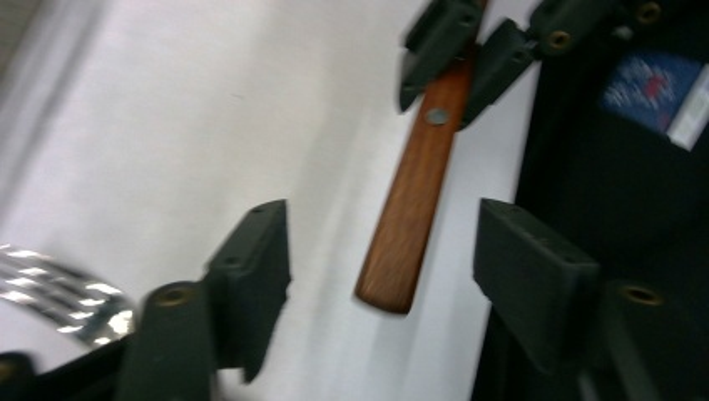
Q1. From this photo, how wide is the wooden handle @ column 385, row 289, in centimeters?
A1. Roughly 1.3 cm.

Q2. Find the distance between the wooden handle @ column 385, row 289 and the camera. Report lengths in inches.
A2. Roughly 4.0 in.

